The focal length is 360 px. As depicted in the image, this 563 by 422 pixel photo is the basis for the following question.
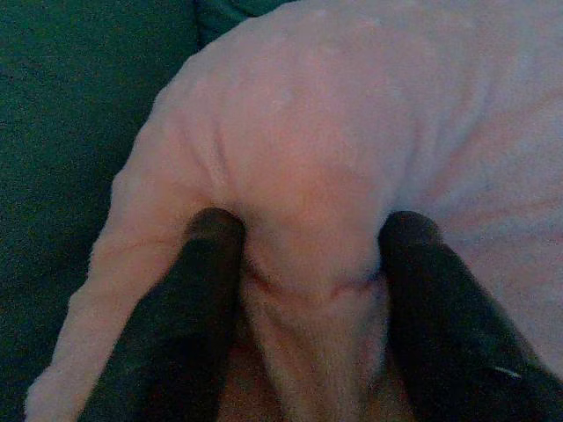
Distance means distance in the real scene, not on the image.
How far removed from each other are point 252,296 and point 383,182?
4.1cm

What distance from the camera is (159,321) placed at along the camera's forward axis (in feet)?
0.20

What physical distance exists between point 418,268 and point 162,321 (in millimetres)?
49

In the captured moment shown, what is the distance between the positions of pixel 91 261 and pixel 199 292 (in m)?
0.07

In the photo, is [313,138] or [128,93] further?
[128,93]

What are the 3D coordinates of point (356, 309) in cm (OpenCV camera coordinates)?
(1.5, 2.0, 7.3)

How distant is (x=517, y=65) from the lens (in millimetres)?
104

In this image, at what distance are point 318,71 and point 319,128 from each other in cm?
1.9

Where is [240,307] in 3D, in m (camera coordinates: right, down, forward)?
(-0.010, 0.022, 0.083)

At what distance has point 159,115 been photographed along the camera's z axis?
0.446ft

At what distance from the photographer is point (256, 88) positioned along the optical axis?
0.324ft

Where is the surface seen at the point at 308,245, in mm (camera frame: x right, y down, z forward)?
(5, 8, 78)

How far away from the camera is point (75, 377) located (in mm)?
80

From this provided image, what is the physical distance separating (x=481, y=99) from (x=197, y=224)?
86mm

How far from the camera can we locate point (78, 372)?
8.1 cm

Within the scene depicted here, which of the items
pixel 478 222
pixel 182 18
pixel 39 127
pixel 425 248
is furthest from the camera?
pixel 182 18

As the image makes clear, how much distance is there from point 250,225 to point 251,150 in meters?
0.02

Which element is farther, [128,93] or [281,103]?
[128,93]

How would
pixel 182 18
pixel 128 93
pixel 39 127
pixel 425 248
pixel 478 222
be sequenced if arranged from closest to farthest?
pixel 425 248 < pixel 478 222 < pixel 39 127 < pixel 128 93 < pixel 182 18

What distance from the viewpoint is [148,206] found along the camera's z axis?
0.12 meters

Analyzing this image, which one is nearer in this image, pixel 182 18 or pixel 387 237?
pixel 387 237

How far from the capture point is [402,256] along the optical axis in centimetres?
7.4

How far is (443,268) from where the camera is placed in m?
0.07
